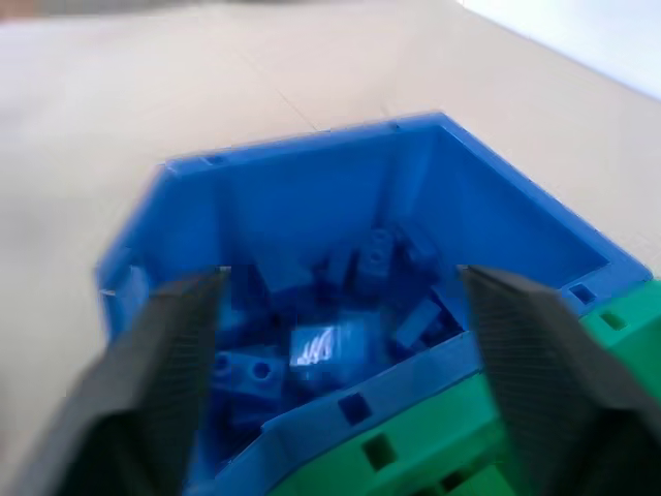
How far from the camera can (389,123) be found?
206 millimetres

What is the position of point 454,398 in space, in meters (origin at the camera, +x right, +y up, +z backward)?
(0.036, -0.041, -0.111)

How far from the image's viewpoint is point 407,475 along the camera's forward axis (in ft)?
0.335

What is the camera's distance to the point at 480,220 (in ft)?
0.641

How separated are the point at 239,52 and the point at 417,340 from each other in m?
0.389

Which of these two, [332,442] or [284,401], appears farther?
[284,401]

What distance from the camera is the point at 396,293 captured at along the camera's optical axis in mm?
221

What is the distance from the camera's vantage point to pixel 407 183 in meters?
0.226

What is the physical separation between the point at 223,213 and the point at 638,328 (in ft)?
0.529

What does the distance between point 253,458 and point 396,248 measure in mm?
158

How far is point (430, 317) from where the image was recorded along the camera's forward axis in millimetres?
210

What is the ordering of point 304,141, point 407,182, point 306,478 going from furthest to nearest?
point 407,182 > point 304,141 > point 306,478

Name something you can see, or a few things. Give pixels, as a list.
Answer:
- blue bin [310,195]

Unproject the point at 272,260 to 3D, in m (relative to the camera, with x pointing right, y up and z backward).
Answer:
(-0.026, -0.007, -0.202)

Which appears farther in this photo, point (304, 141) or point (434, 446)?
point (304, 141)

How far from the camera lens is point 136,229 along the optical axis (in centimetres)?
16.4

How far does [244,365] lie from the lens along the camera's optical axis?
16.5 centimetres

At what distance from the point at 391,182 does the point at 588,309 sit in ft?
0.383
